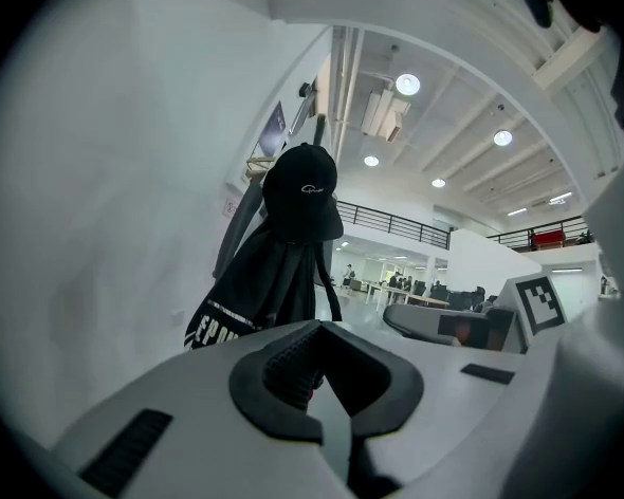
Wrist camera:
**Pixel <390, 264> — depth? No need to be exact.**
I'd say 725 cm.

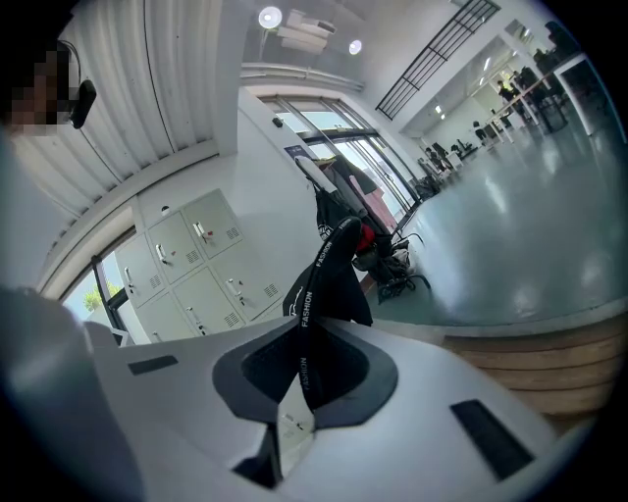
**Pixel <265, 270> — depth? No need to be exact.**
I'd say 92 cm.

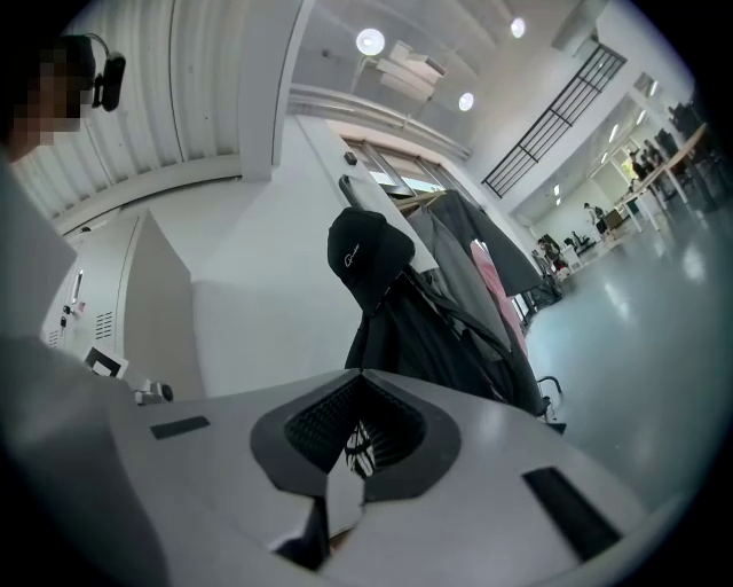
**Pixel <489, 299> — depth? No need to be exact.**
I'd say 44 cm.

